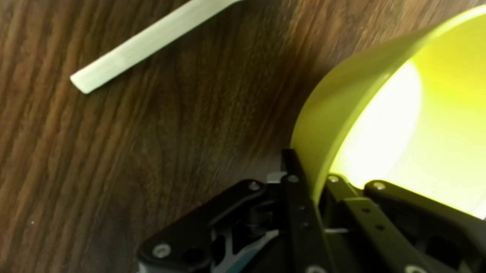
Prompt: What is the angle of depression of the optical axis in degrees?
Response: Around 51 degrees

